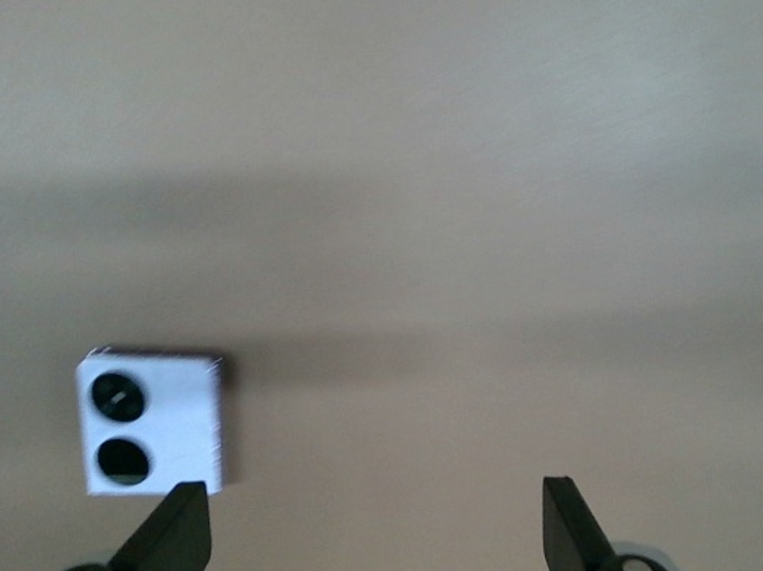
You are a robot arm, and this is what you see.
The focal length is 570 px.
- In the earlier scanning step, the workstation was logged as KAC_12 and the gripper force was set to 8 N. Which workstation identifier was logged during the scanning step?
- KAC_12
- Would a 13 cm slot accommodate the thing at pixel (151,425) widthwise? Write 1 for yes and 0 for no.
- 1
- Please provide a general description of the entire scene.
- The view looks onto a plain, beige-grey surface with soft shadows and a faint sheen. A white, roughly square object with two round black circles lies towards the lower left. Two dark gripper fingers are visible at the bottom edge of the image.
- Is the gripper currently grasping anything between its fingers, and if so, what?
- No, nothing is held between the gripper's two fingers.
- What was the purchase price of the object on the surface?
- The photo cannot show its price.
